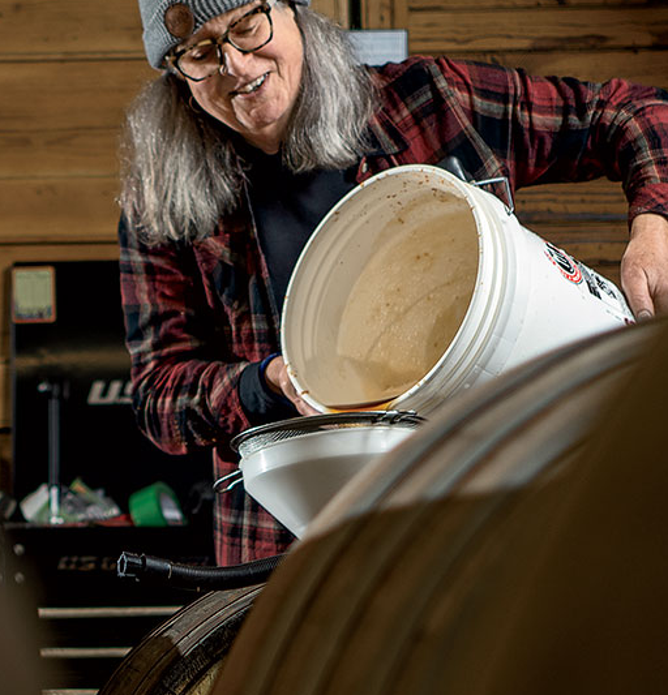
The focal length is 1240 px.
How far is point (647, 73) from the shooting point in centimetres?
310

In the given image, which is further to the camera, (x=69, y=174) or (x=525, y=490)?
(x=69, y=174)

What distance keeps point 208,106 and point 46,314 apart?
1466 millimetres

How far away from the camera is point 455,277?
1.03 m

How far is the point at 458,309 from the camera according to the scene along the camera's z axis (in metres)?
1.03

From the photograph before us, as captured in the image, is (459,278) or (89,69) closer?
(459,278)

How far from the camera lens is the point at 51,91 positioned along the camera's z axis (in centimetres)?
313

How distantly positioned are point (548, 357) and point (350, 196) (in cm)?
68

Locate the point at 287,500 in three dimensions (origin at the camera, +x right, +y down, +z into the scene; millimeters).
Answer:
(-29, 94, 770)

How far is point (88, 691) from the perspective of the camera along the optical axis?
2.34 meters

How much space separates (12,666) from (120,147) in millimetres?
1750

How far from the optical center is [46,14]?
3.16 m

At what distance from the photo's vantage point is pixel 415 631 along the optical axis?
0.74 ft

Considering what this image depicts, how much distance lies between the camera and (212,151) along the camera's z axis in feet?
5.56

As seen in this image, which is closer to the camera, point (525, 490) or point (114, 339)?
point (525, 490)

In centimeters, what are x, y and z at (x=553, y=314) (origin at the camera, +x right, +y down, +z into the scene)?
(15, -2, 87)

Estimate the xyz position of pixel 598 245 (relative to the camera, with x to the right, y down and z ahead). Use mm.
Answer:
(647, -250, 3037)

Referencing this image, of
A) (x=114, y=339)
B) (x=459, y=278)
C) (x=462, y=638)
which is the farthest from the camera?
(x=114, y=339)

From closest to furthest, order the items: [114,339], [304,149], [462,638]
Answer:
1. [462,638]
2. [304,149]
3. [114,339]

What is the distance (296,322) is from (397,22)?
7.34 ft

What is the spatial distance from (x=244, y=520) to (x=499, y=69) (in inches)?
29.0

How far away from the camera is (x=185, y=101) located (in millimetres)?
1745

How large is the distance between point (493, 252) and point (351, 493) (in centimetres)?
57
